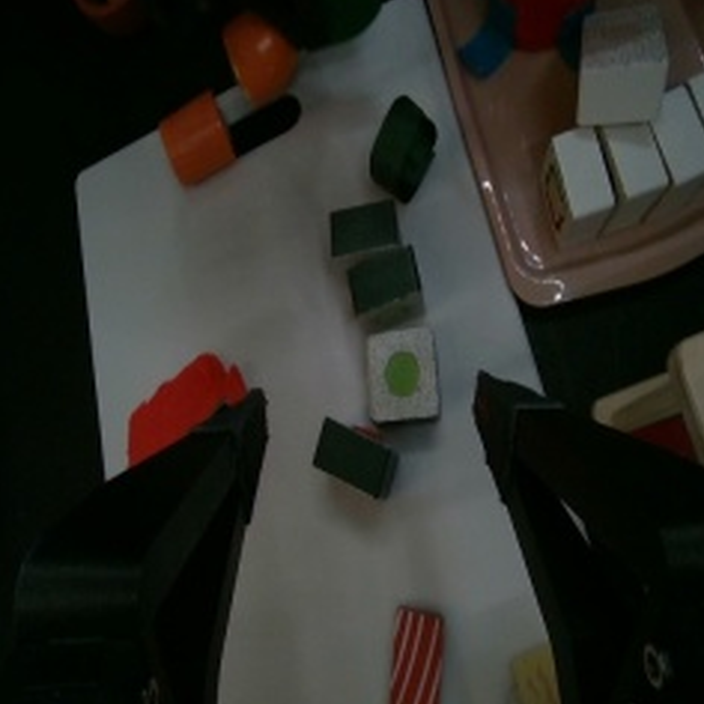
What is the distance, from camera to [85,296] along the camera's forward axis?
32.9cm

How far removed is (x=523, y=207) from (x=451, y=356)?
0.08m

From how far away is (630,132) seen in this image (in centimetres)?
23.0

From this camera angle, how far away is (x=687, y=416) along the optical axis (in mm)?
153

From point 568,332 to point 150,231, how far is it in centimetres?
27.4

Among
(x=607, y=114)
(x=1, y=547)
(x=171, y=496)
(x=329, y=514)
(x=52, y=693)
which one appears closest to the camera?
(x=52, y=693)

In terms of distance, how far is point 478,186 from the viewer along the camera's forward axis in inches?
11.08

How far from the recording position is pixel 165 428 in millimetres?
288

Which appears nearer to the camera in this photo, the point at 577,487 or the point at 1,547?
the point at 577,487

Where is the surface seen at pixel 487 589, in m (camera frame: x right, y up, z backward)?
(0.071, -0.093, -0.245)

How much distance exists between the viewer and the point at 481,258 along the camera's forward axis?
27.5cm

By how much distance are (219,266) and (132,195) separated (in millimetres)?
86

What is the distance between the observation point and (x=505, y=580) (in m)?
0.24

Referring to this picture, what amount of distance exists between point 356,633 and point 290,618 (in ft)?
0.12

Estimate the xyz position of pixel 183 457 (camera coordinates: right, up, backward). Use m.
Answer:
(-0.036, -0.017, -0.101)

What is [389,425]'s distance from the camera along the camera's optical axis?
25.6 centimetres

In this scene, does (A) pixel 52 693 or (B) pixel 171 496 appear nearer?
(A) pixel 52 693

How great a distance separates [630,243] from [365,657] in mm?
225

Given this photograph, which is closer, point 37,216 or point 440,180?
point 440,180

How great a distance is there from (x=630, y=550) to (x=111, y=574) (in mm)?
84

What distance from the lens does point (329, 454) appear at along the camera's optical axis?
0.24 metres

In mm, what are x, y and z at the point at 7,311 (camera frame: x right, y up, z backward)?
(-255, 22, -341)

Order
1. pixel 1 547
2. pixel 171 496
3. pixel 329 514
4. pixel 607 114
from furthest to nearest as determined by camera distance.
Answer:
pixel 1 547, pixel 329 514, pixel 607 114, pixel 171 496
